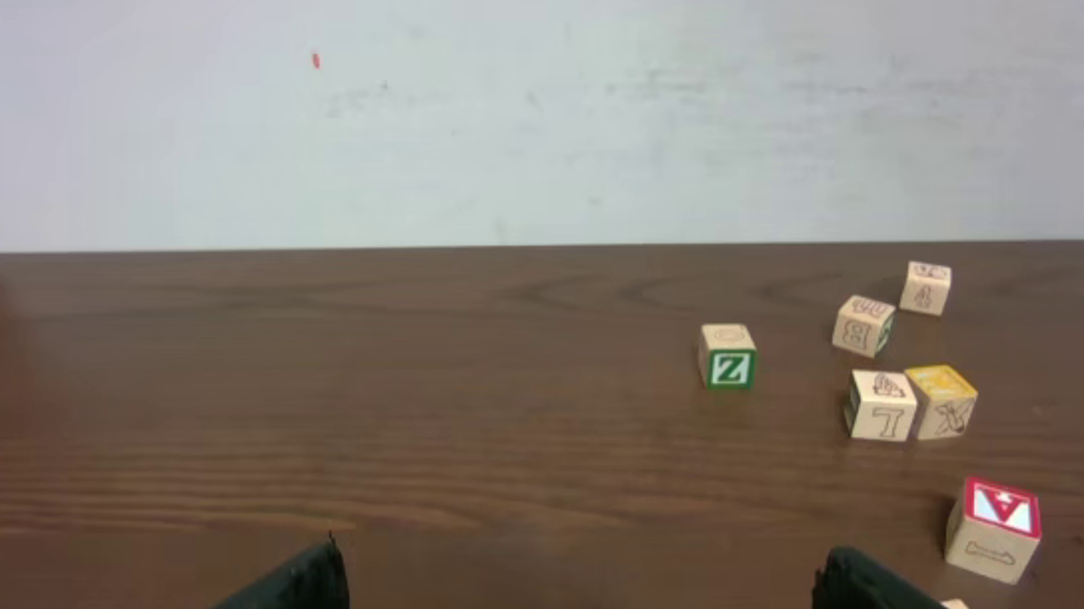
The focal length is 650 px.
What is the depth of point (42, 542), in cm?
30.8
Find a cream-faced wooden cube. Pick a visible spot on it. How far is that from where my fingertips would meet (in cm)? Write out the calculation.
Where the fingertips would meet: pixel (577, 579), depth ≈ 9.5 cm
Cream-faced wooden cube: pixel (993, 522), depth ≈ 27.9 cm
Ahead = object depth - fingertip depth = 27.9 - 9.5 = 18.4 cm
Right of the fingertips ≈ 17.9 cm
Down from the fingertips ≈ 4.1 cm
Distance = √(ahead² + right² + down²) = √(18.4² + 17.9² + 4.1²) = 26.0 cm
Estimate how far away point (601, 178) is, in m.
0.576
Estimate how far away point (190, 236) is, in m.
0.599
